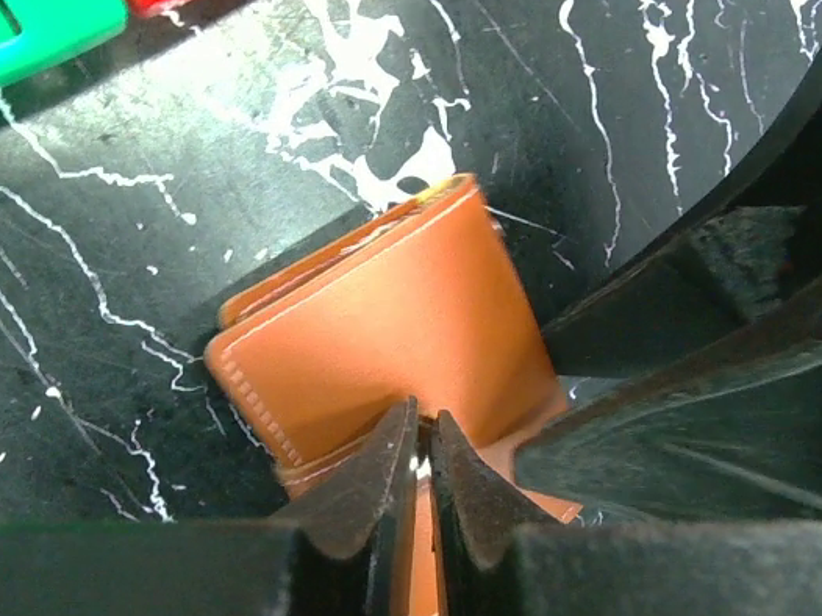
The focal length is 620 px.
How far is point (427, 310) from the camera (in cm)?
15.0
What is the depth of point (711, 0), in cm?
19.0
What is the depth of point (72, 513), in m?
0.139
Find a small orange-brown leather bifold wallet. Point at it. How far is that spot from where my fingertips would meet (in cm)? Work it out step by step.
Where the fingertips would meet: pixel (422, 424), depth ≈ 14.9 cm
Small orange-brown leather bifold wallet: pixel (411, 307), depth ≈ 14.8 cm
Forward = object depth - fingertip depth = 14.8 - 14.9 = -0.1 cm
Right of the fingertips ≈ -0.2 cm
Down from the fingertips ≈ -2.8 cm
Distance = √(forward² + right² + down²) = √((-0.1)² + (-0.2)² + (-2.8)²) = 2.8 cm
